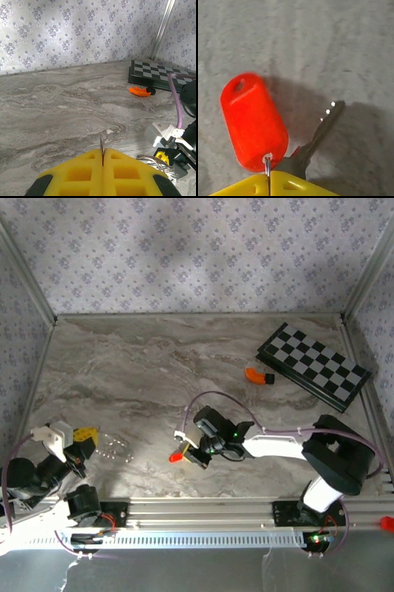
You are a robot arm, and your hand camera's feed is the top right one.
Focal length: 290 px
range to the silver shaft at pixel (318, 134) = 0.127 metres
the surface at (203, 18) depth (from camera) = 0.143 metres
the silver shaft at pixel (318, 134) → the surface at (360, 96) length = 0.024 metres
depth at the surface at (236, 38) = 0.139 metres
